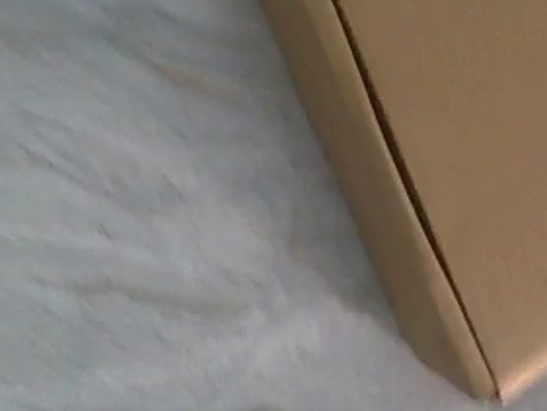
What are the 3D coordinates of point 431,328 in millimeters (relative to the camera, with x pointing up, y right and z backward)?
(-33, 43, -204)

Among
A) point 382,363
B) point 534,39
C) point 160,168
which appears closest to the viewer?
point 534,39

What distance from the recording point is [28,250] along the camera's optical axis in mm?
197

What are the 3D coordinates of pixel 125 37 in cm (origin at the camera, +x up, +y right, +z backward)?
(4.1, -3.6, -19.4)

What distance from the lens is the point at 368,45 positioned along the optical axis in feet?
0.56

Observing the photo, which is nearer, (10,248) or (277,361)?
(10,248)

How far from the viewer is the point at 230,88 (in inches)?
8.03

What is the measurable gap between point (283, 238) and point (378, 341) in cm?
4.6

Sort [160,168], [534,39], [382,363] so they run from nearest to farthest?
[534,39], [160,168], [382,363]

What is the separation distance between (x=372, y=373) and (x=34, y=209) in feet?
0.35

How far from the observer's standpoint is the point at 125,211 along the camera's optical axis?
20.2 cm

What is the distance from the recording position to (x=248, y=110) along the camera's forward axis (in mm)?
206

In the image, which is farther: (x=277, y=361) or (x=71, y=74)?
(x=277, y=361)

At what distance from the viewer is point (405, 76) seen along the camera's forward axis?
17.4 cm

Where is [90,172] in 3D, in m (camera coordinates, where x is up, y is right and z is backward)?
(0.008, -0.044, -0.198)

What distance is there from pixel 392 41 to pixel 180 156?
0.212ft

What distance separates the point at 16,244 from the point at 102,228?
0.02m

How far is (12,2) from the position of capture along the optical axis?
0.610 ft

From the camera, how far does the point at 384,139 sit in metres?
0.18

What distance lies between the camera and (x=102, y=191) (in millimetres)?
200

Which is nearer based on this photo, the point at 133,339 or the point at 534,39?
the point at 534,39

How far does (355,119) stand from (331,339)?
0.08 m

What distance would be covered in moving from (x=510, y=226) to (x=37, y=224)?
11.6 centimetres
